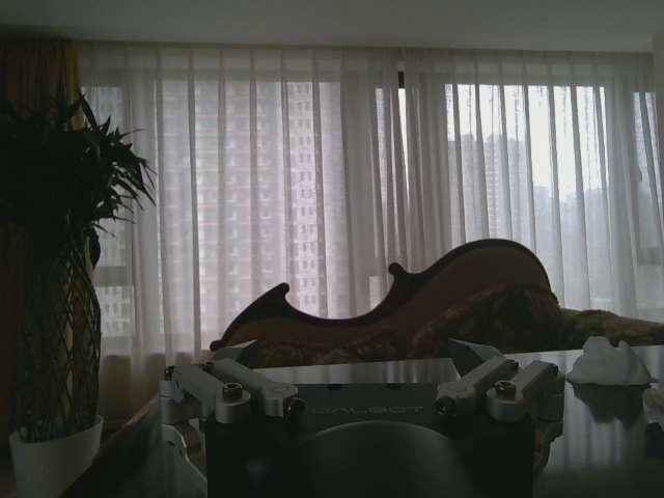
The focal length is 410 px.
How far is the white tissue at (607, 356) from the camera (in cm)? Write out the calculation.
Physical span: about 6.2 cm
Edge pixels: (607, 340), (607, 385)
Span in pixels = 385 - 340 = 45 px
Depth = focal length * physical span / span in pixels = 410 * 6.2 / 45 = 56.5 cm
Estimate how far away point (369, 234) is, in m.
2.572
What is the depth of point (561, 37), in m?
2.384
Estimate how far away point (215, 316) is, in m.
2.452
